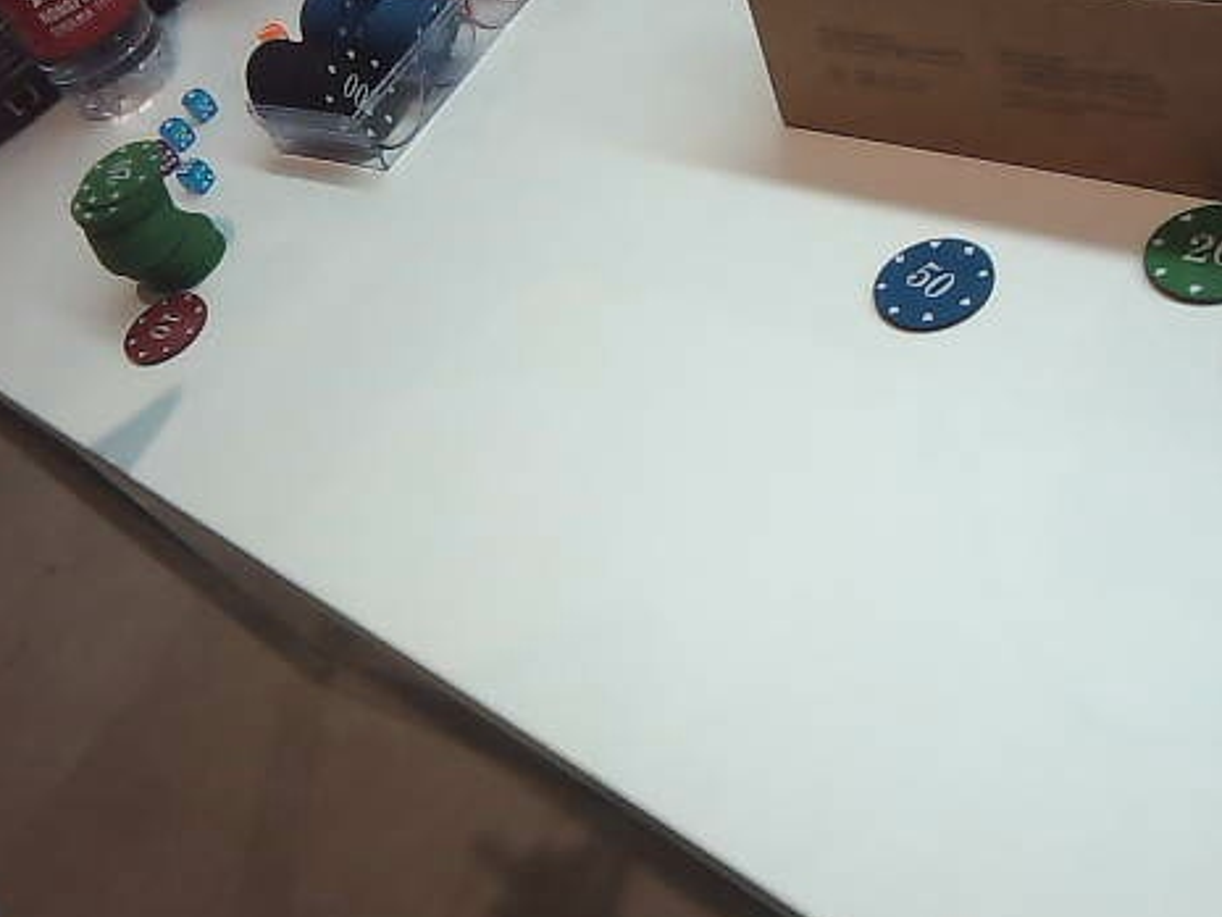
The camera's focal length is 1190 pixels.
How far apart are the rectangular box near x=1162, y=67 and the blue chip near x=934, y=285 in real space, point to point? Use a full sentence. -> The actual distance between the rectangular box and the blue chip near x=934, y=285 is close to 87 millimetres.
Looking at the picture, what's the actual width of the blue chip near x=934, y=285? Use a full sentence. -> The blue chip near x=934, y=285 is approximately 39 millimetres in width.
How far into the scene is the green chip near x=1215, y=253, counting from the camera? Use a full sentence. -> Along the camera's viewing axis, the green chip near x=1215, y=253 is 356 millimetres out.
